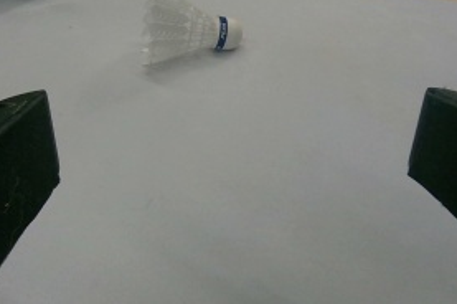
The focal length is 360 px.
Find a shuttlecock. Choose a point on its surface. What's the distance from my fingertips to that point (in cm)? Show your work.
Where the fingertips would meet: pixel (235, 129), depth: about 11.2 cm
Shuttlecock: pixel (183, 32), depth: about 27.5 cm
Ahead = object depth - fingertip depth = 27.5 - 11.2 = 16.3 cm
Right of the fingertips: about -2.7 cm
Down from the fingertips: about -6.5 cm
Distance = sqrt(ahead^2 + right^2 + down^2) = sqrt(16.3^2 + (-2.7)^2 + (-6.5)^2) = 17.8 cm
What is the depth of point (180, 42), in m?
0.280
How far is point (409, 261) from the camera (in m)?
0.143
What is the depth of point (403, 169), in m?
0.181
